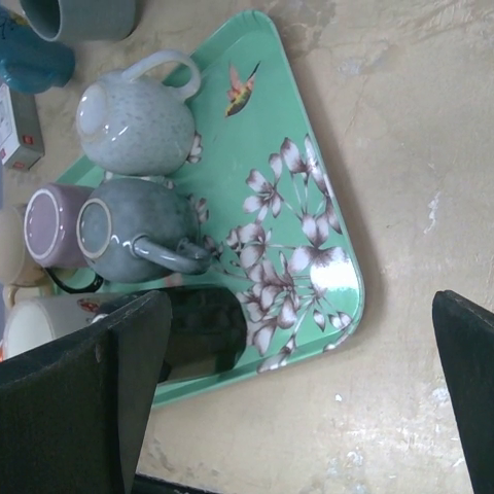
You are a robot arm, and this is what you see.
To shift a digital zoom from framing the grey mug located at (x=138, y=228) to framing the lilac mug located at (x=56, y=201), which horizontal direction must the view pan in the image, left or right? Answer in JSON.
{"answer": "left"}
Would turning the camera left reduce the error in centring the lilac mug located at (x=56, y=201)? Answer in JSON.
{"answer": "yes"}
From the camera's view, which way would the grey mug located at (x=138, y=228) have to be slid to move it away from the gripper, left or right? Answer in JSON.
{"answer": "left"}
